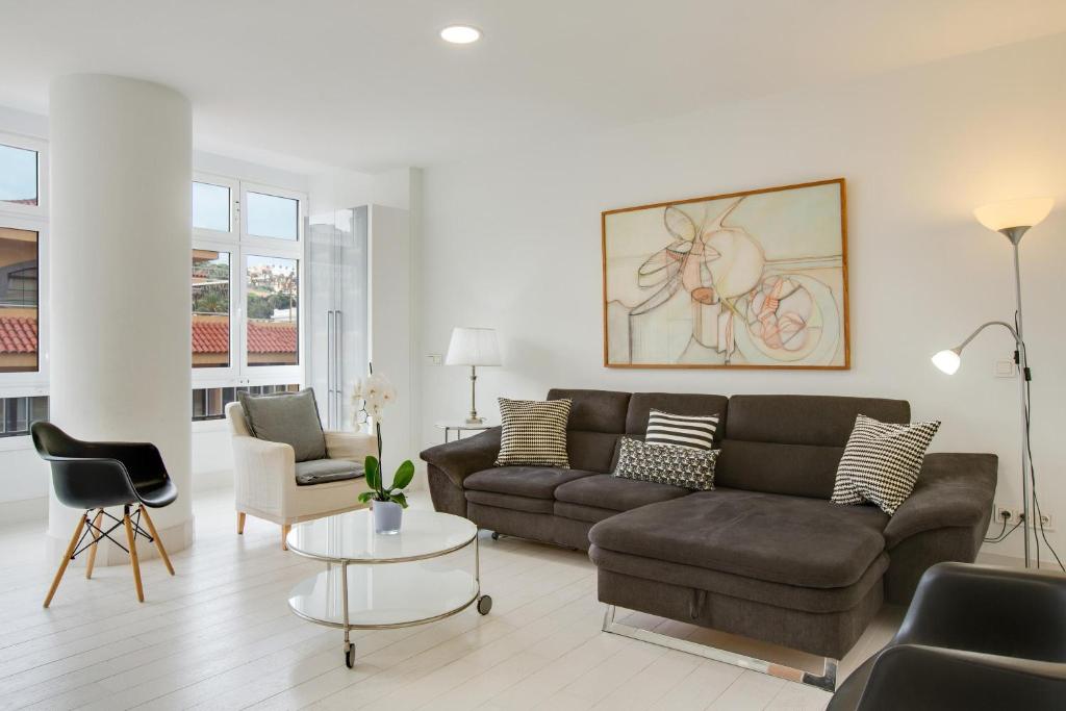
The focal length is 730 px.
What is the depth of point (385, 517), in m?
3.09
